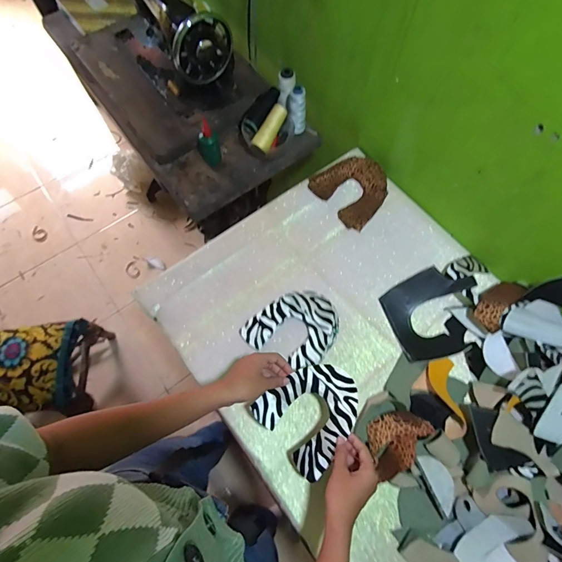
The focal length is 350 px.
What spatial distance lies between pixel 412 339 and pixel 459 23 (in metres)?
0.51

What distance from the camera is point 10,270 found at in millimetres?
1495

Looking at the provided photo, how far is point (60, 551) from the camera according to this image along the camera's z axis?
0.629ft

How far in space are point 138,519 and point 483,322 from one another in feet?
2.04

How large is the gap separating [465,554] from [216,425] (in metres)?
0.89

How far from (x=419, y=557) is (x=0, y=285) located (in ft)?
5.64

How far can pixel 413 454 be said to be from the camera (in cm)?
56.0

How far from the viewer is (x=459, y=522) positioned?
1.782ft

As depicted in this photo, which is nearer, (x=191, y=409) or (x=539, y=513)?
(x=191, y=409)

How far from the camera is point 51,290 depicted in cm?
150.0

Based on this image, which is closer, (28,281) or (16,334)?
(16,334)

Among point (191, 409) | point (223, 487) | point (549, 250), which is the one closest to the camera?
point (191, 409)

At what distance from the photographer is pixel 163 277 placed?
2.340 ft

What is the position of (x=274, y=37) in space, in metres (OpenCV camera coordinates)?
(-0.017, -0.606, 0.870)

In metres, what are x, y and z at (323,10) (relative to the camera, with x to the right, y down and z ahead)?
(0.086, -0.544, 0.703)

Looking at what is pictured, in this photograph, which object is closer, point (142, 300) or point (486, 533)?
point (486, 533)

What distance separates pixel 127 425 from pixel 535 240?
68.9 cm

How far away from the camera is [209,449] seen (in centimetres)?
71.8

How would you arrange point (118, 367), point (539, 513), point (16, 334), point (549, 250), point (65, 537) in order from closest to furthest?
point (65, 537)
point (539, 513)
point (549, 250)
point (16, 334)
point (118, 367)

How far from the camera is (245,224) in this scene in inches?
30.17

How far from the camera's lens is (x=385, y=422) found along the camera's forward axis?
1.980 ft

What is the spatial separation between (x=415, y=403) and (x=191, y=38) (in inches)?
32.38

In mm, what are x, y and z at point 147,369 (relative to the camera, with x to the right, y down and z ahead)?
(-549, 362, 1435)
